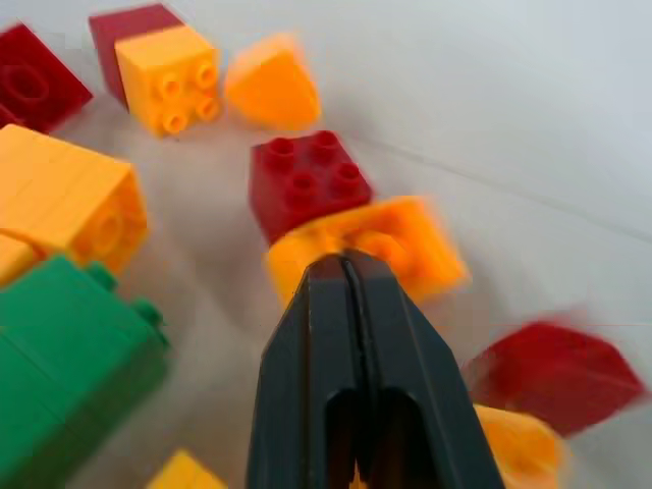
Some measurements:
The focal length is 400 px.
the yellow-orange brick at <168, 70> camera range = 5.3 inches.
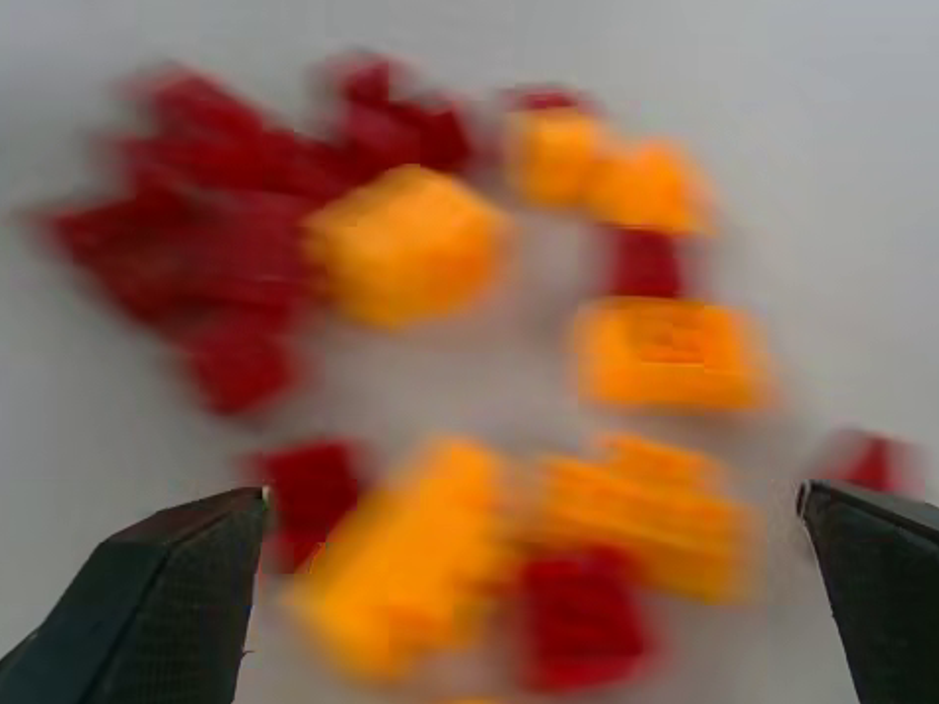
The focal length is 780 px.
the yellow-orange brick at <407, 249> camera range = 9.0 inches.
